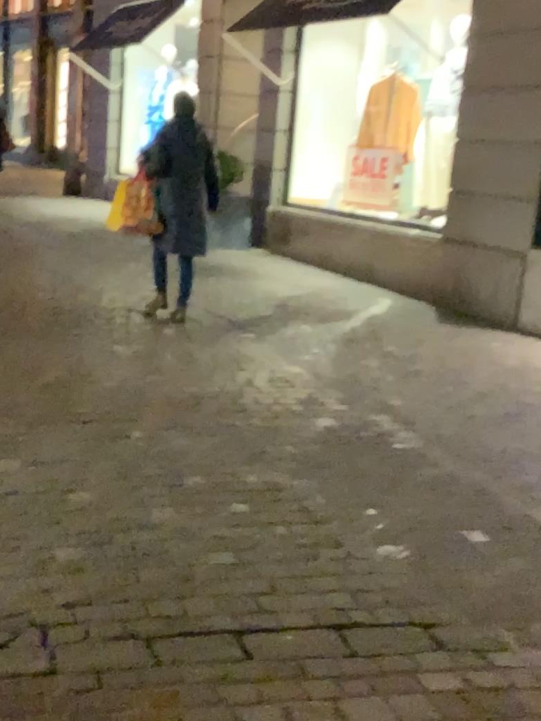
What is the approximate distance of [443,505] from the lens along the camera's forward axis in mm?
4106

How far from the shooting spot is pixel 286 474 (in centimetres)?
427

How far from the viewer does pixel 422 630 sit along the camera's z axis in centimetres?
305

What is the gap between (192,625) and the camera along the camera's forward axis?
2959mm

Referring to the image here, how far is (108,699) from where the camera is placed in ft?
8.32

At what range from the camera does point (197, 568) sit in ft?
11.0

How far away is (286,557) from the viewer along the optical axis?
3483 millimetres

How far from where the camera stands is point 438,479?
440 centimetres
